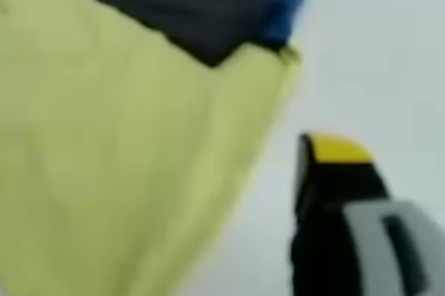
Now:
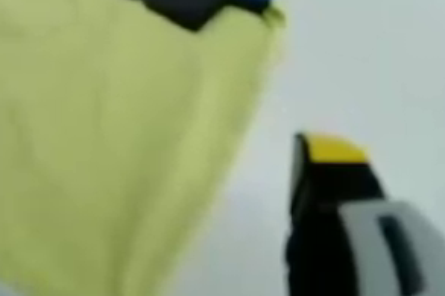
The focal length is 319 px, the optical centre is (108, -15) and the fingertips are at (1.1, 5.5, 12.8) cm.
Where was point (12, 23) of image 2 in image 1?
[31, 45]
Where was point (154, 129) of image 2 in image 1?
[165, 162]
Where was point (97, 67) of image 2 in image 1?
[115, 97]
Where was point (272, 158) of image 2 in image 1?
[277, 196]
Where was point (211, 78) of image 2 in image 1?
[226, 114]
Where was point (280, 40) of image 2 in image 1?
[294, 78]
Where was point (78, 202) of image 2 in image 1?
[86, 226]
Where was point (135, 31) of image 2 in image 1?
[154, 63]
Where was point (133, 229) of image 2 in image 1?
[139, 255]
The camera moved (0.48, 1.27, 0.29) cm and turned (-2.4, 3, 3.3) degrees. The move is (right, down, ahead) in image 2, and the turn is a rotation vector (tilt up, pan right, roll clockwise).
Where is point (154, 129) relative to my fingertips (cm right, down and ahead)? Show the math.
Same point in image 1: (165, 162)
Lens distortion: too large to triangulate
Estimated depth ≈ 16.7 cm
Right of the camera ≈ 2.6 cm
Down from the camera ≈ 8.2 cm
Offset = (right, down, depth) - fingertips = (2.6, 8.2, 16.7) - (1.1, 5.5, 12.8) = (1.5, 2.7, 3.9) cm
Would the fingertips close on that exact spot? no
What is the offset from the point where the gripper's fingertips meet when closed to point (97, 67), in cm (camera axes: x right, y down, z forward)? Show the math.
Same point in image 1: (115, 97)
Lens distortion: too large to triangulate
Estimated depth ≈ 21.1 cm
Right of the camera ≈ -0.7 cm
Down from the camera ≈ 5.6 cm
Offset = (right, down, depth) - fingertips = (-0.7, 5.6, 21.1) - (1.1, 5.5, 12.8) = (-1.8, 0.1, 8.3) cm
Would the fingertips close on that exact spot? no
